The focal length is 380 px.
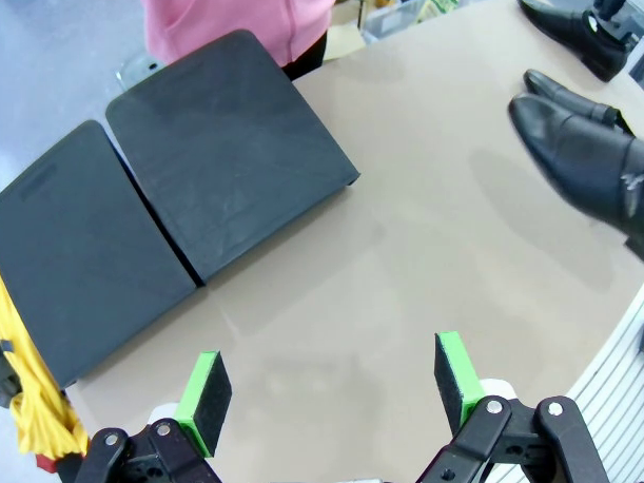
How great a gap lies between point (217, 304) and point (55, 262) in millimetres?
205

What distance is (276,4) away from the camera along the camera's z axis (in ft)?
1.72

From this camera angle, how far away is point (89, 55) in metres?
1.75

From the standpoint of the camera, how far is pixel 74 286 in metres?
0.37

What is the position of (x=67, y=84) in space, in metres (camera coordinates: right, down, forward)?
(-1.424, -0.877, 1.680)

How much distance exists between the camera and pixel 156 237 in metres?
0.39

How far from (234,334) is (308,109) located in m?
0.28

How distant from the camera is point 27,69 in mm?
1740

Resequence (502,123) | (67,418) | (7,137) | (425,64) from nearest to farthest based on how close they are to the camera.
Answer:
(502,123) → (425,64) → (67,418) → (7,137)

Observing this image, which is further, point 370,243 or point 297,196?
point 370,243

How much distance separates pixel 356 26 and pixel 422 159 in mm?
1283

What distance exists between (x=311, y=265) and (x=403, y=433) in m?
0.23

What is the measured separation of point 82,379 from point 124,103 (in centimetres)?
35.3

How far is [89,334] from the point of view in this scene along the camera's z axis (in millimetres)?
362

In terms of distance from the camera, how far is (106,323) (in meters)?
0.37

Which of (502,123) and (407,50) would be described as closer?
(502,123)

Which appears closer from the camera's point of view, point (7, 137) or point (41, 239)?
point (41, 239)

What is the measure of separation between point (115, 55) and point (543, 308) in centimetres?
224.3

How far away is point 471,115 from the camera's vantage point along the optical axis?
0.54 m

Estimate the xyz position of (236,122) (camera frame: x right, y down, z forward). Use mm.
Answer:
(-99, -137, 420)

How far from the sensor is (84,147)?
0.39 metres

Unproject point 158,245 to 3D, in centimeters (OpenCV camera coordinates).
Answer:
(-17.6, 0.4, 38.8)

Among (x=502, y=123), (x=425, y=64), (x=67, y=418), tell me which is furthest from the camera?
(x=67, y=418)
